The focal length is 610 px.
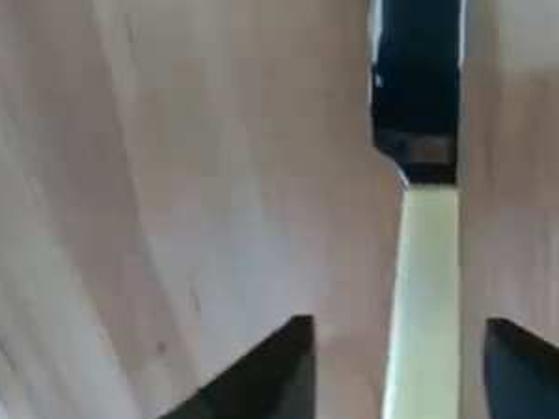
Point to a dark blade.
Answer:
[418,77]

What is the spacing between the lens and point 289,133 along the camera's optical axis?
11.7 cm

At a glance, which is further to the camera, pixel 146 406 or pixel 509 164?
pixel 146 406

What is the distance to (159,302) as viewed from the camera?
13.6cm

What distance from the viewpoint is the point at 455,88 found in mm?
97

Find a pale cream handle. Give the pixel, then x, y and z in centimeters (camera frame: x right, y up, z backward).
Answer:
(420, 337), at (2.6, -2.4, -11.0)

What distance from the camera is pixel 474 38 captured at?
10.5cm

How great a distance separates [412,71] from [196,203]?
0.171 feet

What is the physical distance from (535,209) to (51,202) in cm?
9.8

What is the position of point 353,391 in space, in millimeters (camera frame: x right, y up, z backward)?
(17, -42, -138)

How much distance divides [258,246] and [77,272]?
4.0 cm

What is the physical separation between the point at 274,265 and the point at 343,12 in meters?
0.052

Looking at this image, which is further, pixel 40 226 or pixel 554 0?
pixel 40 226

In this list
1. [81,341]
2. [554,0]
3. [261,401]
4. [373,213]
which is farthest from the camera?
[81,341]

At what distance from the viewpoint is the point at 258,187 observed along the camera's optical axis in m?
0.122

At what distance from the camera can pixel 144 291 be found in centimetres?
13.5

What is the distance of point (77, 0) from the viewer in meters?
0.113

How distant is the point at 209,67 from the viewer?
0.374 ft

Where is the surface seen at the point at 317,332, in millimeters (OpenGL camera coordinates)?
(9, -27, -133)
